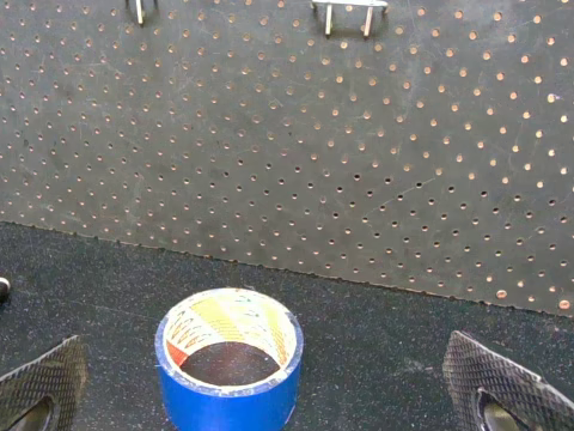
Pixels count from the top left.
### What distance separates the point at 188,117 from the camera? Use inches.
13.5

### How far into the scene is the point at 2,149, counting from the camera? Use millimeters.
391

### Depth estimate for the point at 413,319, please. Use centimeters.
34.1

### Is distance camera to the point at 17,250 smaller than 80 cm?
Yep.

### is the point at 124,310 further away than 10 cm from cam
Yep.

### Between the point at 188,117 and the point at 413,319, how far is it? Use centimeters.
26.3

